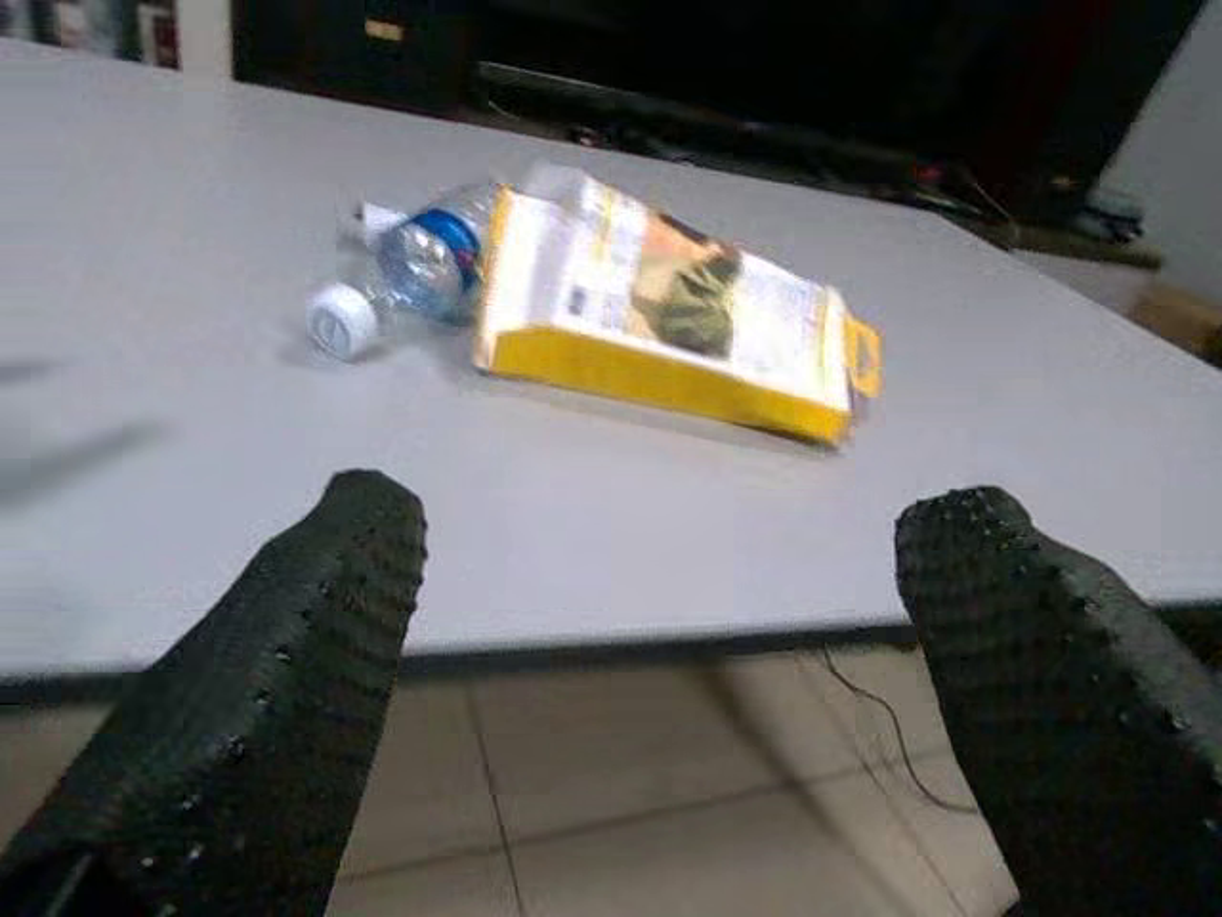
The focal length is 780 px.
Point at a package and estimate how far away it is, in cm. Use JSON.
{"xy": [613, 300], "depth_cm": 36.1}
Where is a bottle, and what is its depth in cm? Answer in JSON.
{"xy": [417, 266], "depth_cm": 37.6}
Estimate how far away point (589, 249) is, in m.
0.37
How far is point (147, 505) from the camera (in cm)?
24.2
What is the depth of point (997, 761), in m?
0.08
